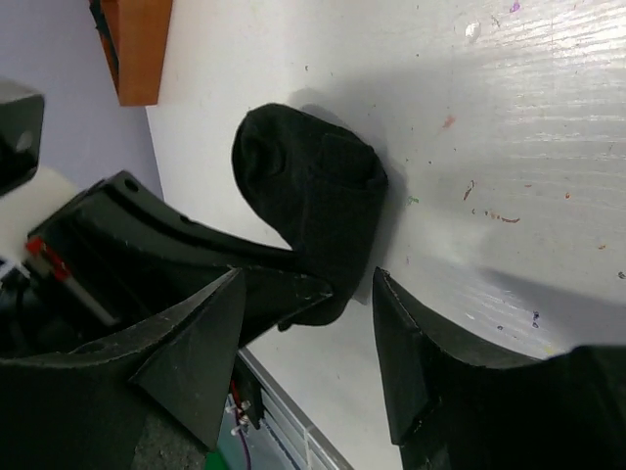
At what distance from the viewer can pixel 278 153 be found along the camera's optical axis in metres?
0.241

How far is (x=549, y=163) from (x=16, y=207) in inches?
7.94

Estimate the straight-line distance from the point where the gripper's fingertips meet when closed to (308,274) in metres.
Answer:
0.049

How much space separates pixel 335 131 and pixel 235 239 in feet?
0.251

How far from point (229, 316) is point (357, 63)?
0.131 m

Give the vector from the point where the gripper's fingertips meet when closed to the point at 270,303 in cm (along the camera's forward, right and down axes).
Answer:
(5.0, -2.1, 1.8)

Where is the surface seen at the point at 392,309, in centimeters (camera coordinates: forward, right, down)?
(10.3, 1.9, 2.1)

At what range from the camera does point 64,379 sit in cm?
4.6

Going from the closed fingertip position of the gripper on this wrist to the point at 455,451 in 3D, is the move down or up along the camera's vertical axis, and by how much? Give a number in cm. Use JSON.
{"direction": "down", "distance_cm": 1.8}

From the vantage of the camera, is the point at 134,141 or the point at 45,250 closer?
the point at 45,250

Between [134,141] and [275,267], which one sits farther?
[134,141]

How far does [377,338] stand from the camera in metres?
0.133

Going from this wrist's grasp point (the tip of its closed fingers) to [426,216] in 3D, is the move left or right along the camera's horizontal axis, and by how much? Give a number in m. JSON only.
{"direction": "right", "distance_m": 0.052}

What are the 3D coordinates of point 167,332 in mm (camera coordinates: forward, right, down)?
(85, -34, 22)

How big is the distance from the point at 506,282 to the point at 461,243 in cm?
2.3

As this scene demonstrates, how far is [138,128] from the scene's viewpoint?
2.149ft

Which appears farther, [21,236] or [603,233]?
[21,236]

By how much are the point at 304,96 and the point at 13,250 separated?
0.528ft

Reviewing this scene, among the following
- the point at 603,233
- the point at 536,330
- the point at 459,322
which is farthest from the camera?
the point at 459,322

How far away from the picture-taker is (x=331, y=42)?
0.637 feet

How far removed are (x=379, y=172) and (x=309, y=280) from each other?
64mm

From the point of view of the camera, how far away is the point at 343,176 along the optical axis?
17.7 cm

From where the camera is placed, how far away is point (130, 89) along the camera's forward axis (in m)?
0.494

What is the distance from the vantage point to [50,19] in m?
0.562

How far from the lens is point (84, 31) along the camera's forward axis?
1.921 ft

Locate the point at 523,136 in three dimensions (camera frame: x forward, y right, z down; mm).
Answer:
(124, 66, -31)

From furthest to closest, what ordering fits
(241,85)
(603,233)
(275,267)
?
1. (241,85)
2. (275,267)
3. (603,233)
